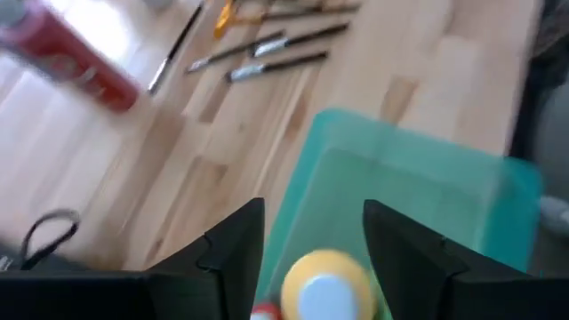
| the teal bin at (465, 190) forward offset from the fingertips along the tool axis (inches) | 6.6 |
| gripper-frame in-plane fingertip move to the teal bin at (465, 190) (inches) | right 6.7 and down 2.8 |
